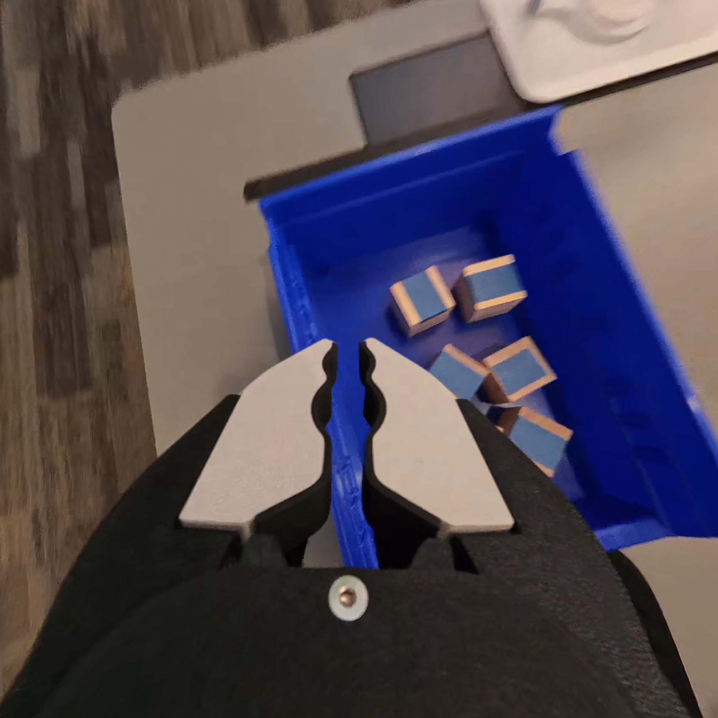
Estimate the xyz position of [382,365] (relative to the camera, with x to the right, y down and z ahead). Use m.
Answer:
(0.008, 0.003, 0.110)

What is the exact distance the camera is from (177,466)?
7.3cm

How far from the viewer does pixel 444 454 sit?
78 millimetres

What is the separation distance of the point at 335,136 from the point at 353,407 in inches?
11.30

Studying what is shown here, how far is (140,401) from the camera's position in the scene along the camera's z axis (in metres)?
1.082

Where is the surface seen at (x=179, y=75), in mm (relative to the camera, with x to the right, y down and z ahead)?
(-709, -1114, 1326)

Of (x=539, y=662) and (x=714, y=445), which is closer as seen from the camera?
(x=539, y=662)

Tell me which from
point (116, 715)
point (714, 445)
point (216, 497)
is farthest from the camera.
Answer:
point (714, 445)

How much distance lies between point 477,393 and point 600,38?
38.4 cm

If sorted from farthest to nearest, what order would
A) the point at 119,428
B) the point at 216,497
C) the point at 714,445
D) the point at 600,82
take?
the point at 119,428 → the point at 600,82 → the point at 714,445 → the point at 216,497

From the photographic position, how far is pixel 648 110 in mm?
336

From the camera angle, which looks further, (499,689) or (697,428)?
(697,428)

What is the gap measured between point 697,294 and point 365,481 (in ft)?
1.247

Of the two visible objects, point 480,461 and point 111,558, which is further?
point 480,461

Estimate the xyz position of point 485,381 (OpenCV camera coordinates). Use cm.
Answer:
(10.7, 2.0, 28.4)

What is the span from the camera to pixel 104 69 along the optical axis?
4.492 feet

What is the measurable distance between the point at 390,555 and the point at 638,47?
53.1cm

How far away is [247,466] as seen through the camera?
73mm

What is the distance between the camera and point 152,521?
0.201ft

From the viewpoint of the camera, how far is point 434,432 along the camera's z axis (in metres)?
0.084

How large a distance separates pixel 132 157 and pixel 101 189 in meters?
1.211

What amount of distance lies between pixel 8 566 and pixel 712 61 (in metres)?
1.857

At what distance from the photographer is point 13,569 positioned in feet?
3.318
